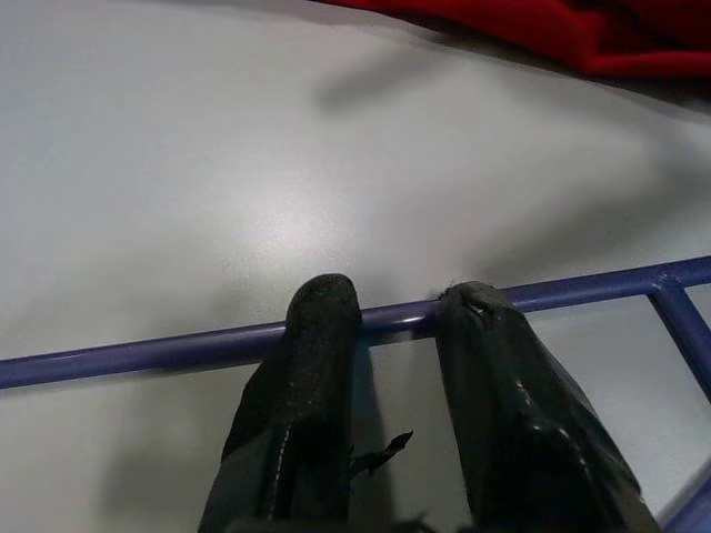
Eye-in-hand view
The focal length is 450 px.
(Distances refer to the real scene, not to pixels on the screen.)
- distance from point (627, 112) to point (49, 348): 192 millimetres
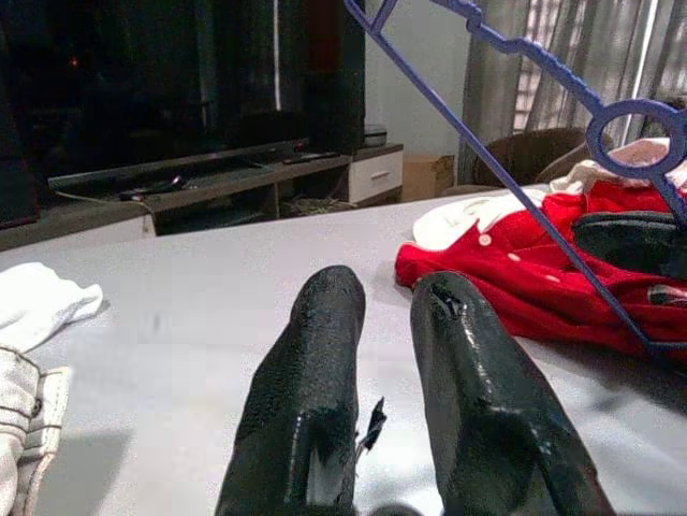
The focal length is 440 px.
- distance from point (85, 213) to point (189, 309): 931 millimetres
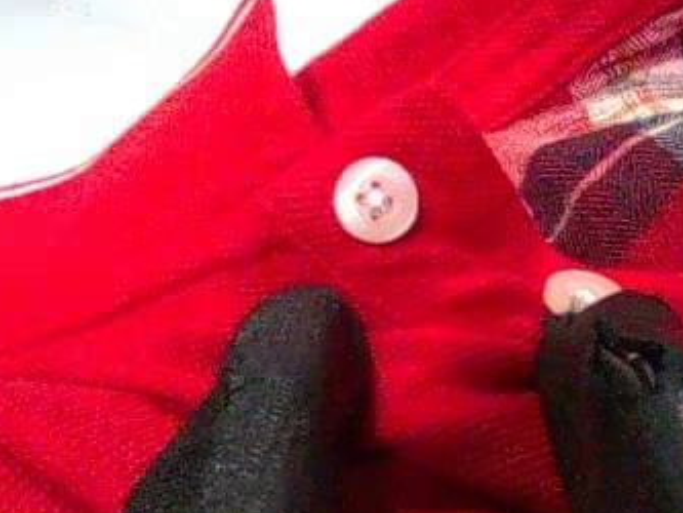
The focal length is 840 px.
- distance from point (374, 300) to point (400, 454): 21 millimetres
